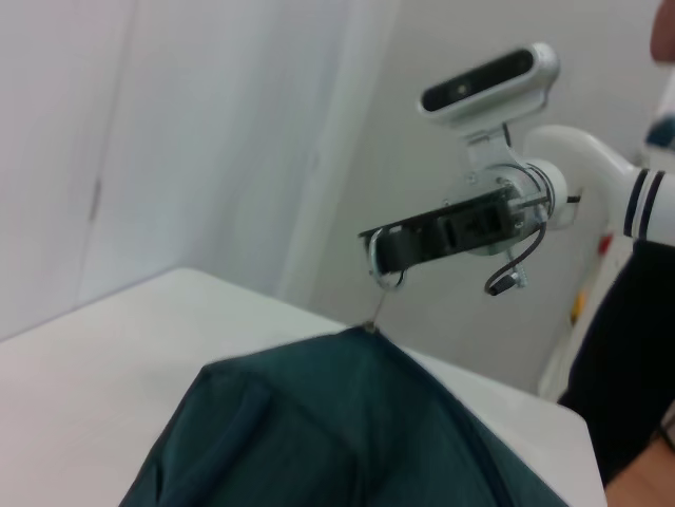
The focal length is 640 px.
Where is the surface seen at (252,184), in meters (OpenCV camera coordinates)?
(-0.124, -0.114, 1.014)

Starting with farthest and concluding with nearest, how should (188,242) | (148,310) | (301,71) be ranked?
(301,71) → (188,242) → (148,310)

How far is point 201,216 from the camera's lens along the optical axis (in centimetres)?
88.1

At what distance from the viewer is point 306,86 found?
1.07 meters

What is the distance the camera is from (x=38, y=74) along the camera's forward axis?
19.71 inches

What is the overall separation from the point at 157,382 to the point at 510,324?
3.808 feet

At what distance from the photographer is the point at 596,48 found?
1405mm

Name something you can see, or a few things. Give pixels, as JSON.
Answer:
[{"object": "bag", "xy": [338, 433]}]

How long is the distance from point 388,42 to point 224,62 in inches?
30.89

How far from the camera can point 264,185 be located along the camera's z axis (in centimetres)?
106.2

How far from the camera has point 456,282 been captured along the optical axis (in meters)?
1.59

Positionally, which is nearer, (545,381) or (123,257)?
(123,257)

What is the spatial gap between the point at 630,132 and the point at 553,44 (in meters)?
0.26

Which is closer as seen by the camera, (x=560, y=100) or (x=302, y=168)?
(x=302, y=168)

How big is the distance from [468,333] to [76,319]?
1137mm

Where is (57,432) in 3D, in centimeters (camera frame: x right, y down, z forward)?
(-21.0, 13.5, 49.8)

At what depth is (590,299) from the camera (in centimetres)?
151.0

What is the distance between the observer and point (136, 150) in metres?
0.67
